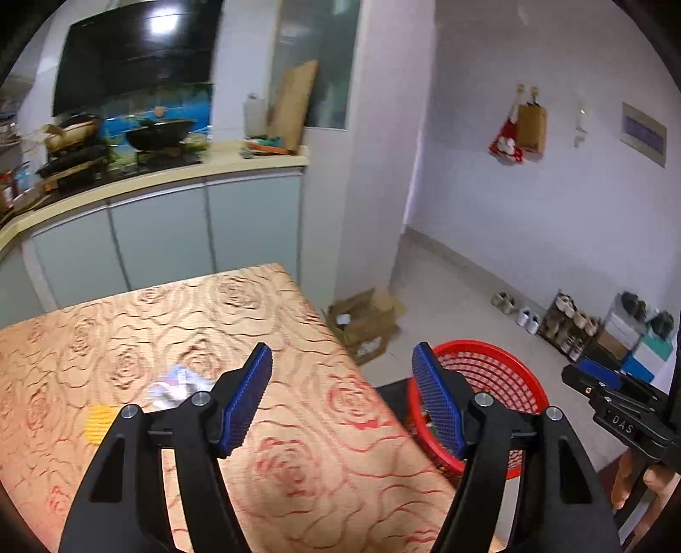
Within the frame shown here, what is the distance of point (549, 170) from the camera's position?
3.921 feet

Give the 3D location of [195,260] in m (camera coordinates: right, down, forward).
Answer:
(-0.541, -0.082, 0.877)

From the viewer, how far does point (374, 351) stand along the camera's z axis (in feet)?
3.675

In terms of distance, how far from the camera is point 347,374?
270 millimetres

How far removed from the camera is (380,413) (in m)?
0.231

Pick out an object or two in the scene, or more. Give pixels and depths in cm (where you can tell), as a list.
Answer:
- yellow scrap [99, 423]
- crumpled clear wrapper [176, 383]
- red basket [502, 370]: 31.9 cm
- rose-patterned table [297, 468]: 17.7 cm

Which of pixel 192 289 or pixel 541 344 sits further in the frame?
pixel 541 344

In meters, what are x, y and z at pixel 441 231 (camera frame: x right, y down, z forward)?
(0.875, -0.444, 2.130)

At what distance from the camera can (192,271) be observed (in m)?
0.889

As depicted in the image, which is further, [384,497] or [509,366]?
[509,366]

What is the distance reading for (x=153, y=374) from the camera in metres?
0.222

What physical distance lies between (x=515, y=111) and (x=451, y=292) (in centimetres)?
140.6

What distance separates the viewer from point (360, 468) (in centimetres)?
18.2

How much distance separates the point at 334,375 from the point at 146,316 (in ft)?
0.887

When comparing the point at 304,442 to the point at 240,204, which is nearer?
the point at 304,442

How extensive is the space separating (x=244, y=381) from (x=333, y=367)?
20.2 cm

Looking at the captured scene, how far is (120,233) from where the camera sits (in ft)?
2.105

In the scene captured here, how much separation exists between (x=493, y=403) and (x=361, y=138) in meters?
0.814
